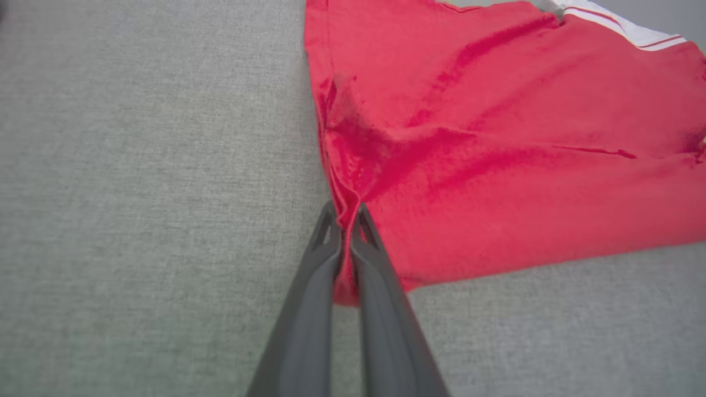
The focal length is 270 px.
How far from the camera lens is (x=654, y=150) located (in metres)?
0.177

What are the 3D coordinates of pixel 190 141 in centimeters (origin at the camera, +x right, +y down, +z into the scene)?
(-8.2, -2.6, 13.4)

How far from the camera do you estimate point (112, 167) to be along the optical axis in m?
0.124

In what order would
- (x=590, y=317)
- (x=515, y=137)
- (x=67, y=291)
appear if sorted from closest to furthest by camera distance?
(x=67, y=291), (x=590, y=317), (x=515, y=137)

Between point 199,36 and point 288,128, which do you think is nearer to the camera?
point 288,128

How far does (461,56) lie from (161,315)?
0.755ft

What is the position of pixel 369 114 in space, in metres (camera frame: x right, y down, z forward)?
(0.009, -0.041, 0.142)

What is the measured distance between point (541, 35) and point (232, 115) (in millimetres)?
264

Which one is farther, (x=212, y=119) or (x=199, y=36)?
(x=199, y=36)

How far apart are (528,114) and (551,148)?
0.031 metres

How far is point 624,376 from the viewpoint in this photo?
0.377ft

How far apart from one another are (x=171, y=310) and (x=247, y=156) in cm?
7.4

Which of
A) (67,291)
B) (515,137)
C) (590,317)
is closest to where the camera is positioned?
(67,291)

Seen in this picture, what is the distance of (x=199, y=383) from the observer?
96 millimetres

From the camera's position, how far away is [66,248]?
106mm

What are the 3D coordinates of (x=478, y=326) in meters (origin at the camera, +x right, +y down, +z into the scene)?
(0.054, 0.058, 0.115)

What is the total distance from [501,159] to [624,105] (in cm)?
14.0

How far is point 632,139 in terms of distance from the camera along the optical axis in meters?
0.180

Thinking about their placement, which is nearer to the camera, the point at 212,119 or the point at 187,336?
the point at 187,336

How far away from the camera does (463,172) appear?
0.147 metres

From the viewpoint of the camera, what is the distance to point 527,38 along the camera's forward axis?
22.3cm

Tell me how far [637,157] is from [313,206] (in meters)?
0.216

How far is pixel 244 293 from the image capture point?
4.26 inches
